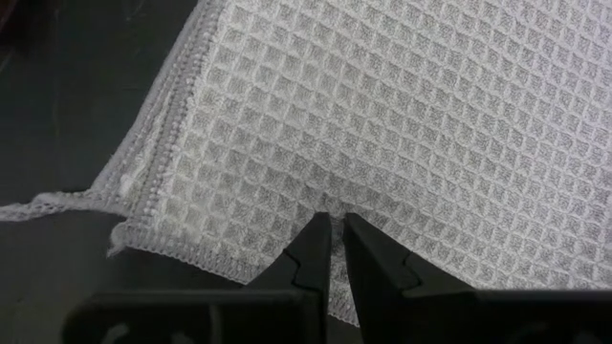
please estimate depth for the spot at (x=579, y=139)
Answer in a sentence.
The distance between the lens and the spot at (x=579, y=139) is 0.128 m.
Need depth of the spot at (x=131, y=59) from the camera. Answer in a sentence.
The distance between the lens and the spot at (x=131, y=59) is 0.104 m.
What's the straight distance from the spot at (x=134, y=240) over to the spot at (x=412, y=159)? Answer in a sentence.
The estimated distance from the spot at (x=412, y=159) to the spot at (x=134, y=240) is 0.103 m.
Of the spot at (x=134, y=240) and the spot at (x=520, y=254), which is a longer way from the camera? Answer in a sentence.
As for the spot at (x=134, y=240) and the spot at (x=520, y=254), the farther away is the spot at (x=520, y=254).
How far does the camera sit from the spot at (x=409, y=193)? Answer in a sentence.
The spot at (x=409, y=193) appears at a camera distance of 0.119 m.
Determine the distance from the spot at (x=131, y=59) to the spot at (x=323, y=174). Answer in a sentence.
In the real scene, the spot at (x=131, y=59) and the spot at (x=323, y=174) are separated by 0.077 m, point to point.
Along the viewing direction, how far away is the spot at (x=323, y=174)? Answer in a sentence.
The spot at (x=323, y=174) sits 0.114 m from the camera.
